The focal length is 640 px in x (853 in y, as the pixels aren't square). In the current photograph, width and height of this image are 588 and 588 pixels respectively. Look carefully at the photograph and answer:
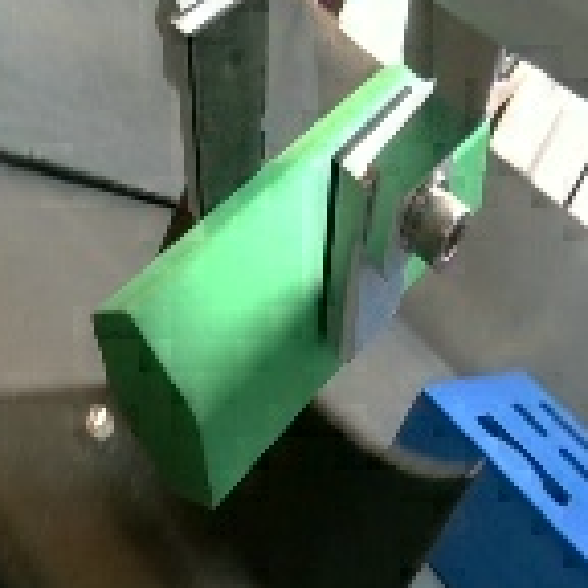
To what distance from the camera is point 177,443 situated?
123 millimetres

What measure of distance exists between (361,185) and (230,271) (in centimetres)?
2.7

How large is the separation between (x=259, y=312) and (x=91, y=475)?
9.8 cm

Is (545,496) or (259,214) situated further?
(545,496)

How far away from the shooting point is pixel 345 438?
0.190 m

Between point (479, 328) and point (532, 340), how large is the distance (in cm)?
4.6

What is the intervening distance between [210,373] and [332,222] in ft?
0.115

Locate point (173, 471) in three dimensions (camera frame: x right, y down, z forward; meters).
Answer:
(-0.025, 0.028, 0.130)

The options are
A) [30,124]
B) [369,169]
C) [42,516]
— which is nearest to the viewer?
[369,169]

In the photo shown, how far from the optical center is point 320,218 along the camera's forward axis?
0.130m

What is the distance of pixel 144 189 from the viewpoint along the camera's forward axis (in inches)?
17.01

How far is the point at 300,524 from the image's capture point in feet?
0.642

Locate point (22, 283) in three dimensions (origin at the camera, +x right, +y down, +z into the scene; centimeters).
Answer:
(-11.6, -0.3, 26.7)

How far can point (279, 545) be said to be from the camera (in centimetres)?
19.9

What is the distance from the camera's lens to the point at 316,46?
708 millimetres

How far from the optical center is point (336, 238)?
5.05 inches

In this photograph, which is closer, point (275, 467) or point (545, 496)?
point (275, 467)

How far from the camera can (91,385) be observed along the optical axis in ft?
0.753

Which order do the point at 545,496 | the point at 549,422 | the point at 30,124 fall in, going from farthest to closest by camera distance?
the point at 549,422 → the point at 30,124 → the point at 545,496

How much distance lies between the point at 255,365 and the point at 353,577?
0.086 metres

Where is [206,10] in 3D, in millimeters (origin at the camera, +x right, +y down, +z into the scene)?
(-18, -42, 130)

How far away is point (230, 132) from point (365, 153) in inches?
1.50

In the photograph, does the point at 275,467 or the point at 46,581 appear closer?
the point at 46,581
